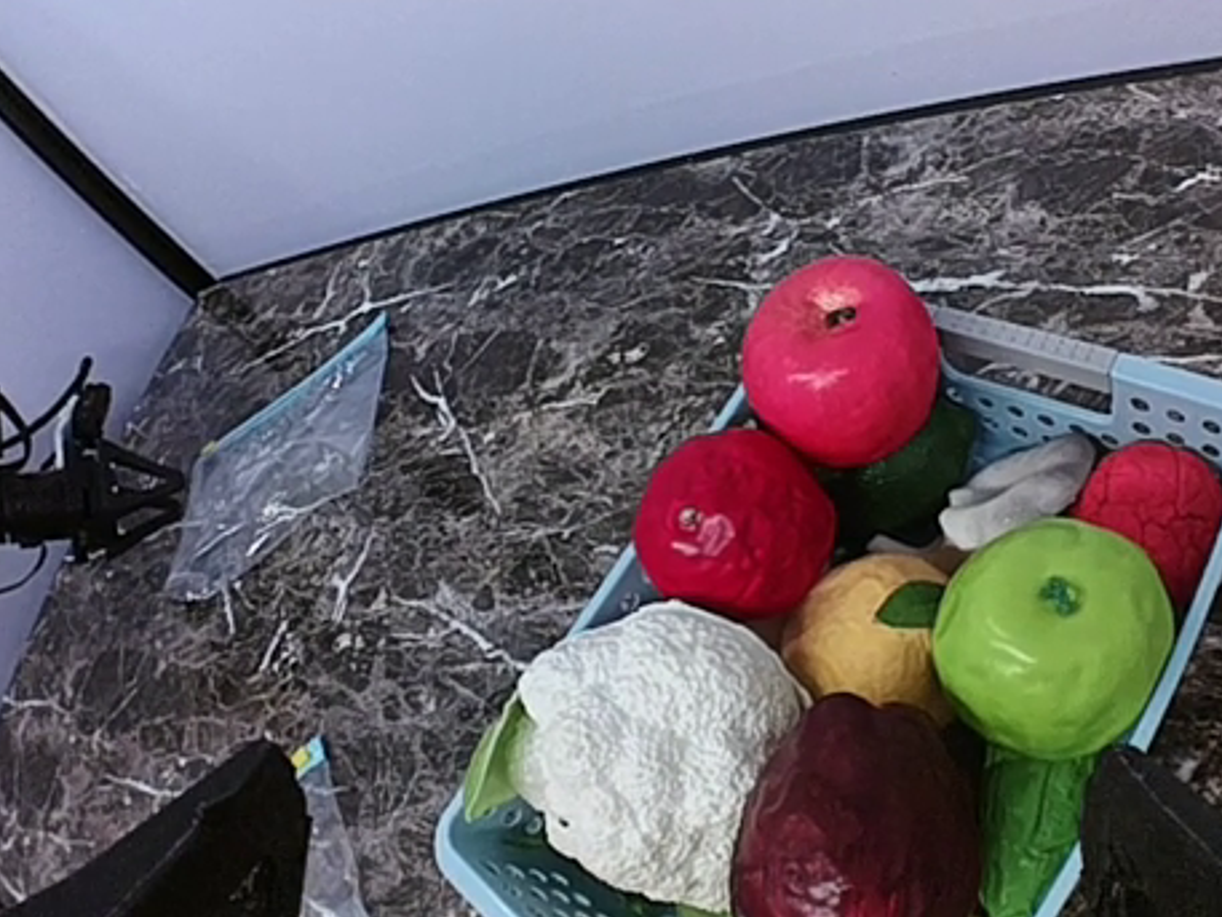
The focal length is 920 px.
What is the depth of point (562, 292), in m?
0.631
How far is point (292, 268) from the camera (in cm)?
86.8
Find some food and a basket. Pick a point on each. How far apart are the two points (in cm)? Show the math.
Food: at (838, 351), depth ≈ 31.9 cm
Basket: at (552, 912), depth ≈ 30.0 cm
Difference across the image ≈ 23.7 cm
Depth difference = 31.9 - 30.0 = 1.9 cm
Straight-line distance = √(difference across the image² + depth difference²) = √(23.7² + 1.9²) = 23.8 cm
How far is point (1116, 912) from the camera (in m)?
0.081
